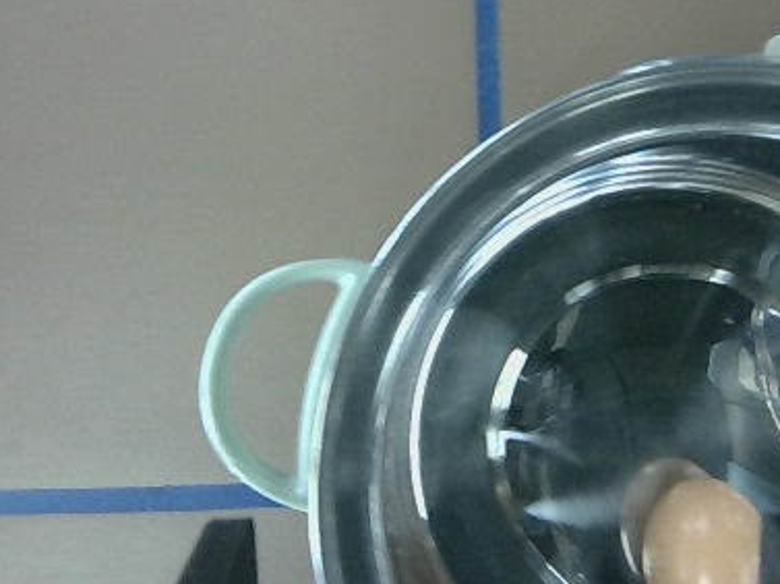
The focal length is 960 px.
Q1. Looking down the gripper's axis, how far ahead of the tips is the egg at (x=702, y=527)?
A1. Approx. 14 cm.

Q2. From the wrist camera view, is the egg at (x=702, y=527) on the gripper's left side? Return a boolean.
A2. False

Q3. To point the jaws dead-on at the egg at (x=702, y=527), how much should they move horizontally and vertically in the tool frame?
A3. 7 cm right, 6 cm down.

